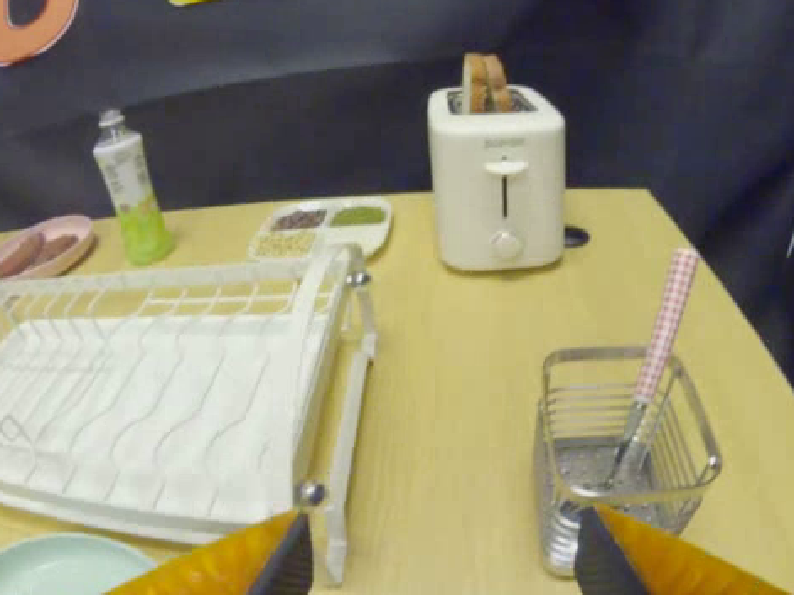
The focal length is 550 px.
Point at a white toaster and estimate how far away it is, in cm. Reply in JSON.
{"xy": [491, 149], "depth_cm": 43.8}
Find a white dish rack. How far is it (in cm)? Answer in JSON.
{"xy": [108, 405], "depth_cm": 35.0}
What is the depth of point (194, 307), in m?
0.477
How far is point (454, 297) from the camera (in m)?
0.491
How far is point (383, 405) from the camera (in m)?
0.372
